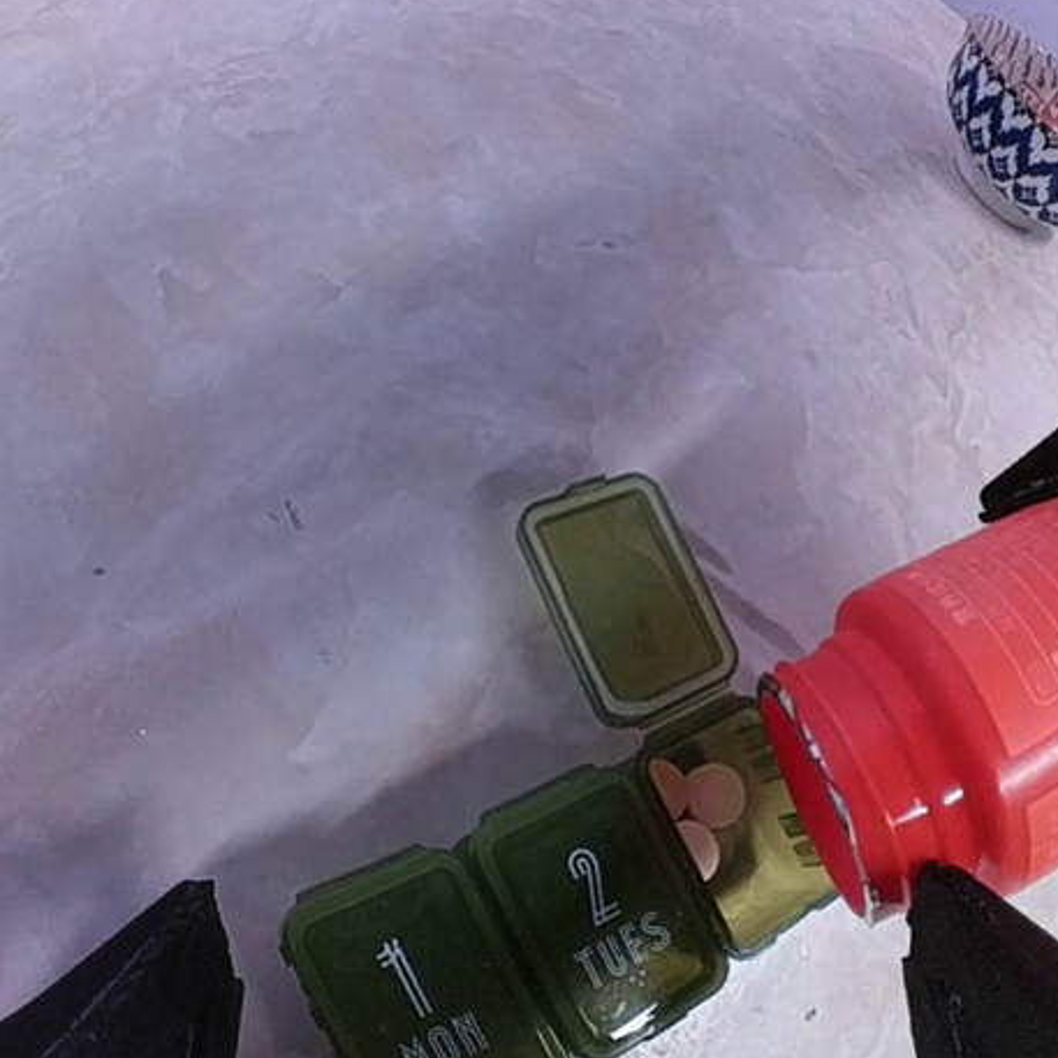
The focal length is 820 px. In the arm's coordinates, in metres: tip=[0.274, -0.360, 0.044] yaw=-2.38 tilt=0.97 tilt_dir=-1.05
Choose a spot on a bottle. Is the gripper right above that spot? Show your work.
Bottle: pixel (1026, 684)
Going straight down, the gripper lands at: (537, 927)
Offset right in the image ≈ 0.046 m
Offset up in the image ≈ 0.024 m
Image right, in the arm's axes = (cos(yaw), sin(yaw)) = (cos(-2.38), sin(-2.38)) = (-0.724, -0.690)
Image up, in the arm's axes = (-sin(yaw), cos(yaw)) = (0.690, -0.724)
Move = offset right × image right + offset up × image up = 0.046 × (-0.724, -0.690) + 0.024 × (0.690, -0.724) = (-0.017, -0.049) m
Target = tip + move = (0.274, -0.360) + (-0.017, -0.049) = (0.257, -0.409) m
Distance to move = √((-0.017)² + (-0.049)²) = 0.052 m
Lined up (within 0.02 m)? 0.052 ≥ 0.02, so no
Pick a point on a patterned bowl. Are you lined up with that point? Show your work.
Patterned bowl: pixel (1047, 158)
Going straight down, the gripper lands at: (537, 927)
Offset right in the image ≈ 0.186 m
Offset up in the image ≈ 0.229 m
Image right, in the arm's axes = (cos(yaw), sin(yaw)) = (cos(-2.38), sin(-2.38)) = (-0.724, -0.690)
Image up, in the arm's axes = (-sin(yaw), cos(yaw)) = (0.690, -0.724)
Move = offset right × image right + offset up × image up = 0.186 × (-0.724, -0.690) + 0.229 × (0.690, -0.724) = (0.023, -0.294) m
Target = tip + move = (0.274, -0.360) + (0.023, -0.294) = (0.297, -0.654) m
Distance to move = √(0.023² + (-0.294)²) = 0.295 m
Lined up (within 0.02 m)? 0.295 ≥ 0.02, so no
